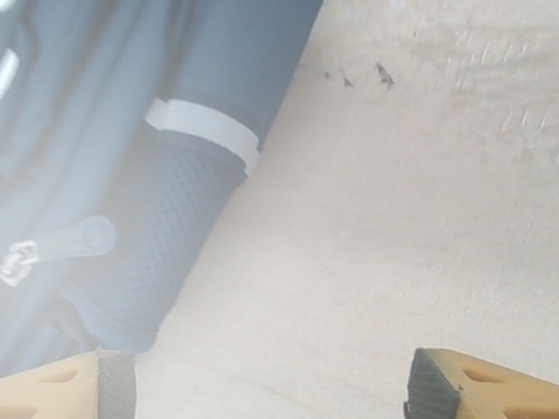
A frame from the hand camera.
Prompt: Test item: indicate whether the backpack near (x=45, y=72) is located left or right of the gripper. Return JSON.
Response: {"answer": "left"}

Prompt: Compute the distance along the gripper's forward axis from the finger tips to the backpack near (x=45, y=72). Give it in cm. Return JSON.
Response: {"answer_cm": 11.0}

